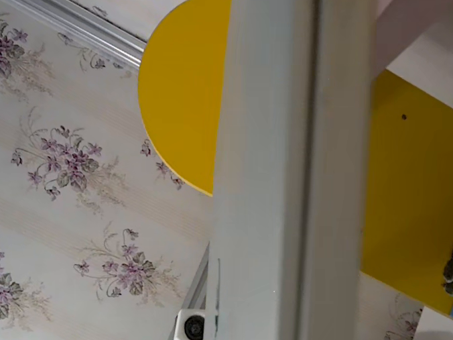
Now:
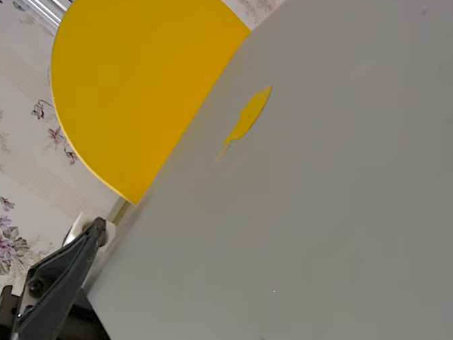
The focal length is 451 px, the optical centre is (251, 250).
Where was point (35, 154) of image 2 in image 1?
[148, 187]
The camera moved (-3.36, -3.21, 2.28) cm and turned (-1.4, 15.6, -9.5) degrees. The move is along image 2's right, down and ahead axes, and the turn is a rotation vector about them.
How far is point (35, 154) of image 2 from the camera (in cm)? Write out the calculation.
Match in image 1: (148, 187)
Lens distortion: small, but non-square pixels can throw off triangulation
Estimated depth ≈ 69.6 cm
